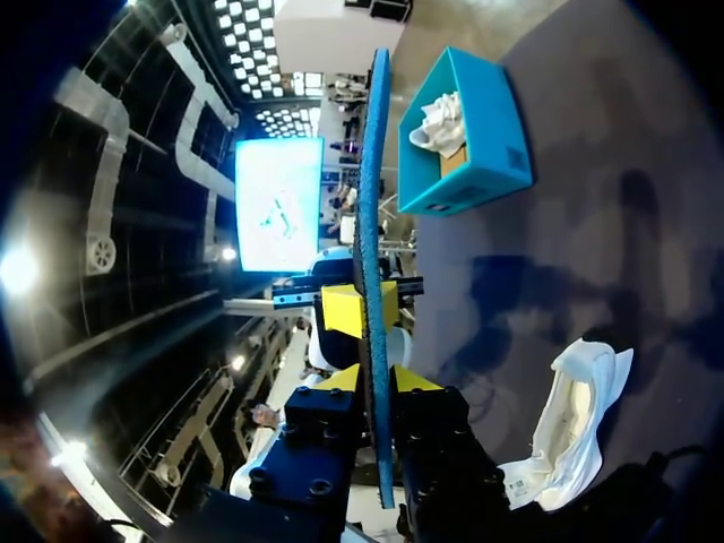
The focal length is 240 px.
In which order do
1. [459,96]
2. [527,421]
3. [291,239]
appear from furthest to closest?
1. [291,239]
2. [527,421]
3. [459,96]

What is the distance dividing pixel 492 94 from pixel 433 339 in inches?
27.63

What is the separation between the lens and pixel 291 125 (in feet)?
18.827

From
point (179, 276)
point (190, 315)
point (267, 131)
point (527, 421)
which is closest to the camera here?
point (527, 421)

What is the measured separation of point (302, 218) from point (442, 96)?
1392 mm

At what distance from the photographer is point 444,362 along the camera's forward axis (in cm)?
66.6

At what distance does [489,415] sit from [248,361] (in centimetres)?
760.7

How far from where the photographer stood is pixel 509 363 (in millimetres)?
392

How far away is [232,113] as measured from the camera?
4572 millimetres

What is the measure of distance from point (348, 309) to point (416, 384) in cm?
4.7

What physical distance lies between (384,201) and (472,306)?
3.687 meters

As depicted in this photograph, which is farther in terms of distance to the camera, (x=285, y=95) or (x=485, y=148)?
(x=285, y=95)

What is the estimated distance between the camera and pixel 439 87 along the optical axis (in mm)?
414

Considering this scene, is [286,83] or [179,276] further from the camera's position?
[286,83]

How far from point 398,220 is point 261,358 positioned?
587.1 centimetres

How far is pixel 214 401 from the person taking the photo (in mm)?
4674

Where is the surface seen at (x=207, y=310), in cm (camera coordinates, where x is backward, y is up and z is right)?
(-495.9, -83.0, -438.0)

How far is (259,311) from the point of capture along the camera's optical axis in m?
5.922

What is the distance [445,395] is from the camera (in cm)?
8.1

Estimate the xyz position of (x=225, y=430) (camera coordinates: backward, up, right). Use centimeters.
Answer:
(-472.3, -434.7, -434.5)

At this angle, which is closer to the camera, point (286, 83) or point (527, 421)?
point (527, 421)

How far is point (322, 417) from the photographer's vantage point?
69 mm

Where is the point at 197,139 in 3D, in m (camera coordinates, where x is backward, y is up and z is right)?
(-3.716, 3.308, -4.304)
